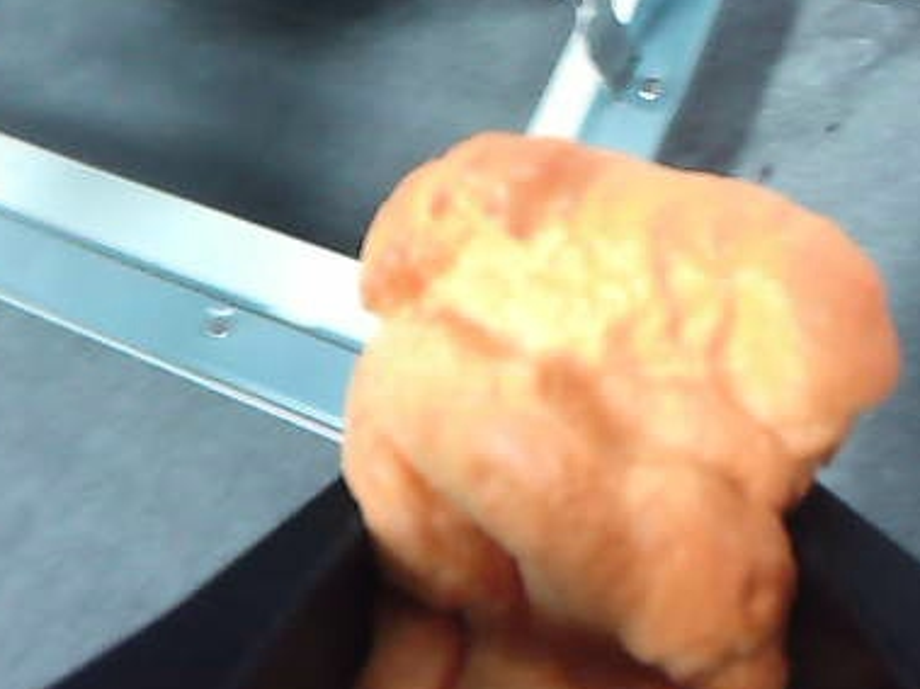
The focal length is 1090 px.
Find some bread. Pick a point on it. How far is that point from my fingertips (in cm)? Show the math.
Where the fingertips would meet: at (576, 480), depth ≈ 12.3 cm
Bread: at (608, 416), depth ≈ 9.7 cm
Ahead = object depth − fingertip depth = 9.7 − 12.3 = -2.6 cm
Right of the fingertips ≈ 0.3 cm
Down from the fingertips ≈ -1.2 cm
Straight-line distance = √(ahead² + right² + down²) = √((-2.6)² + 0.3² + (-1.2)²) = 2.9 cm
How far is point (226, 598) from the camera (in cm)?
8.8
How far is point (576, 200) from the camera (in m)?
0.106
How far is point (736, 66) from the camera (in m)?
0.314
